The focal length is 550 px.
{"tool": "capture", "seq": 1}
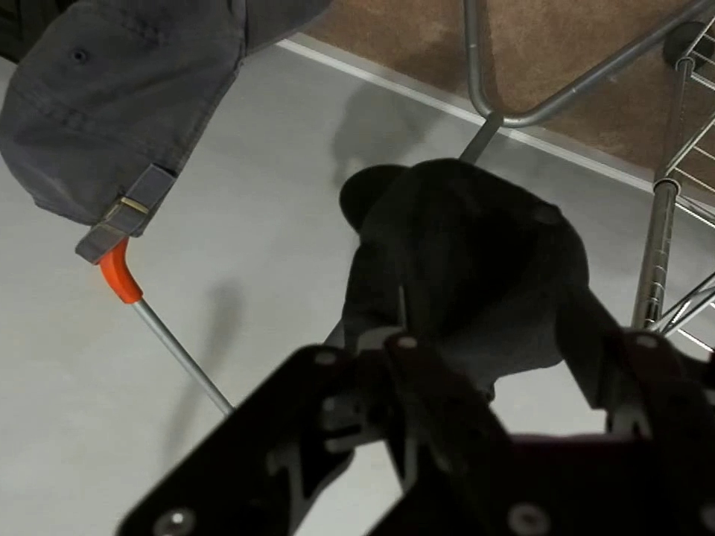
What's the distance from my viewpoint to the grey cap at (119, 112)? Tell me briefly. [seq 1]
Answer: The depth at the grey cap at (119, 112) is 32.9cm.
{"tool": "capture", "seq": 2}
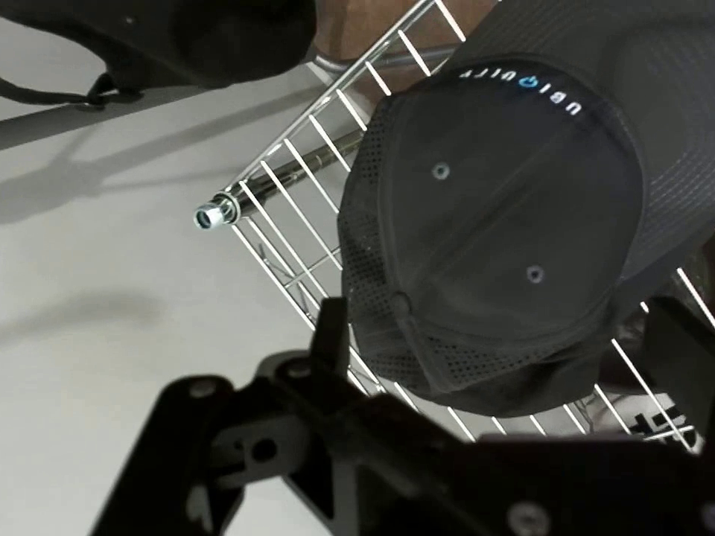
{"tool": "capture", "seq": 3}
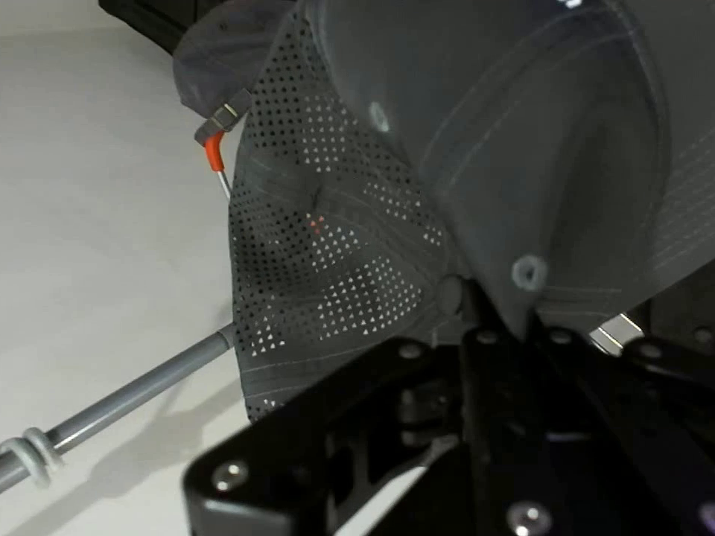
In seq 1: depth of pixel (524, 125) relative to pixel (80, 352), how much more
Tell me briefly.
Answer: The extra depth of pixel (524, 125) over pixel (80, 352) is 29.6cm.
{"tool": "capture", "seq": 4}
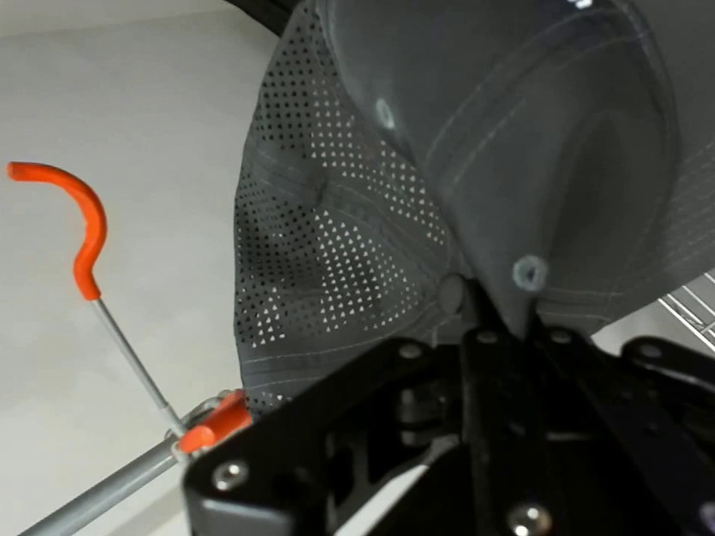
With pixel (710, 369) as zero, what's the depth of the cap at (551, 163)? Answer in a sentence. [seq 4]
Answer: From the camera, the cap at (551, 163) is more distant than pixel (710, 369) by 2.5cm.
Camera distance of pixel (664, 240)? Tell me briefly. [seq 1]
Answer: Pixel (664, 240) lies at roughly 50.2cm from the camera.
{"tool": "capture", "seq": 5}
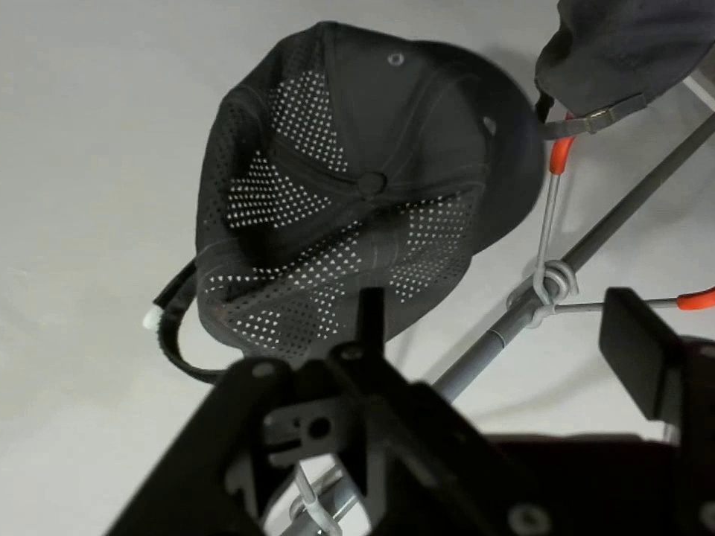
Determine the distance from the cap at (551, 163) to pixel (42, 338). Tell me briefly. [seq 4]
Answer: The cap at (551, 163) and pixel (42, 338) are 88.0cm apart.
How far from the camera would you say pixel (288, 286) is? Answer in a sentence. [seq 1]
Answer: From where the picture was taken, pixel (288, 286) is about 84.2cm away.
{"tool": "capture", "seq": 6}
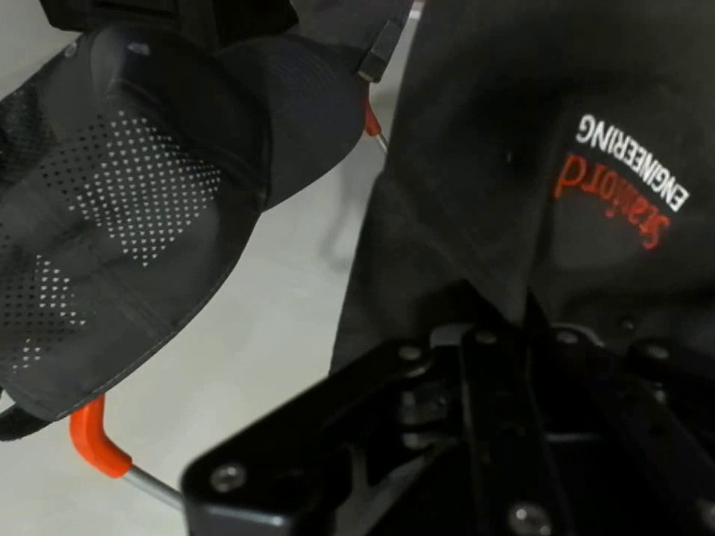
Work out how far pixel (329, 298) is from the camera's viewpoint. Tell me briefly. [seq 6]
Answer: Pixel (329, 298) is at a depth of 81.5cm.
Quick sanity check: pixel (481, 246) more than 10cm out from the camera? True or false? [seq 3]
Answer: True
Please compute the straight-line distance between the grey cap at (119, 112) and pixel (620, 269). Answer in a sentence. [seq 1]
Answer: Measured in 3D, the distance from the grey cap at (119, 112) to pixel (620, 269) is 93.1cm.
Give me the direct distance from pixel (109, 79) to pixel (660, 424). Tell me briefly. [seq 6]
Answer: The Euclidean distance from pixel (109, 79) to pixel (660, 424) measures 25.7cm.
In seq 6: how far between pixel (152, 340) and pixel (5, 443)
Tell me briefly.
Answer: Pixel (5, 443) lies at a distance from pixel (152, 340) of about 55.2cm.
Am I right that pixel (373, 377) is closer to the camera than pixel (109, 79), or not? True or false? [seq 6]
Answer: True
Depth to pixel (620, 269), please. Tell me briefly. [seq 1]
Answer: Pixel (620, 269) has a depth from the camera of 100.2cm.
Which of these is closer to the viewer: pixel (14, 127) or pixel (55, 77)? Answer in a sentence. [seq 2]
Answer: Between pixel (14, 127) and pixel (55, 77), the one that comes first in depth is pixel (14, 127).
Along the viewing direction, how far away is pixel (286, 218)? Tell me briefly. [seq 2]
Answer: The camera's distance to pixel (286, 218) comes out to 100.0cm.
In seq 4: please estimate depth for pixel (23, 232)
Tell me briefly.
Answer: Pixel (23, 232) has a depth from the camera of 97.4cm.
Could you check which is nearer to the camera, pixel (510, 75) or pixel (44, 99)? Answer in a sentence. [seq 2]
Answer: Of pixel (510, 75) and pixel (44, 99), nearest the camera position is pixel (510, 75).
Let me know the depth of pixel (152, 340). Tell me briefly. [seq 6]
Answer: Pixel (152, 340) appears at a camera distance of 27.2cm.
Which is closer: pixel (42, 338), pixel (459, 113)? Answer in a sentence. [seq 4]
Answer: In the comparison between pixel (42, 338) and pixel (459, 113), the closer to the camera is pixel (459, 113).
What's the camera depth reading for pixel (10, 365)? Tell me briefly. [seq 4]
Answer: The depth at pixel (10, 365) is 80.4cm.
